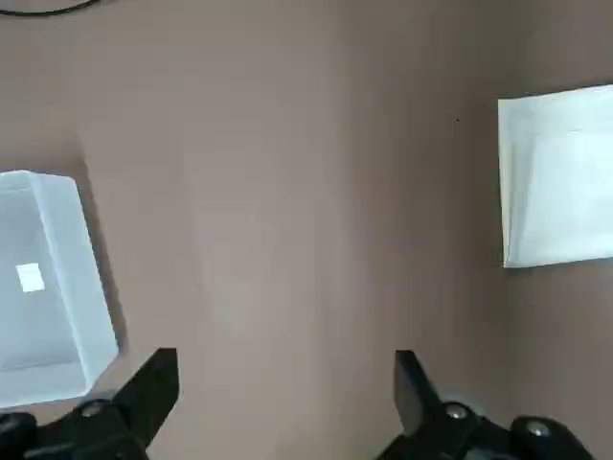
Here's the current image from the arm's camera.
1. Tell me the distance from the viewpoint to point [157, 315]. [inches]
Looks like 23.9 inches.
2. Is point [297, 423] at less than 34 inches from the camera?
yes
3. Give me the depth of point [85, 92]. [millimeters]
That's 555 millimeters.
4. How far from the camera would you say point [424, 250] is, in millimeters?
The camera is 589 millimeters from point [424, 250].
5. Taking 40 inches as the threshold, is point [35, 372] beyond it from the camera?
no
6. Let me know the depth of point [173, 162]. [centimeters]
57.0 centimeters, roughly.
